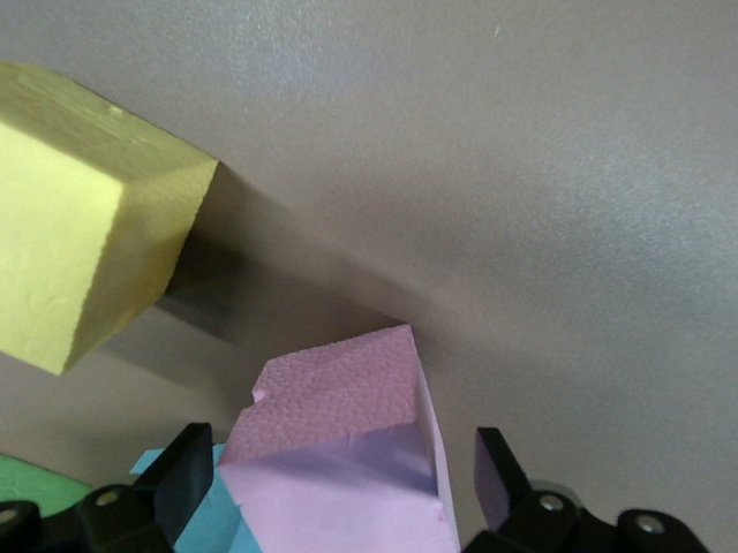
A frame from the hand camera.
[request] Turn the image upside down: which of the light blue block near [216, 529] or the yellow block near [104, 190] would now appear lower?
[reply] the yellow block
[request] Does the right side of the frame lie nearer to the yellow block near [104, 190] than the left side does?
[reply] no
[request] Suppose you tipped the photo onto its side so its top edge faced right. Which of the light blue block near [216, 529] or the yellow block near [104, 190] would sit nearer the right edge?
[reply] the yellow block
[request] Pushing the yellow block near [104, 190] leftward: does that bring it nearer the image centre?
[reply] no
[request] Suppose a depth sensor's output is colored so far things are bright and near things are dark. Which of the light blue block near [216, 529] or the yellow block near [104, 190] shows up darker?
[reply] the yellow block
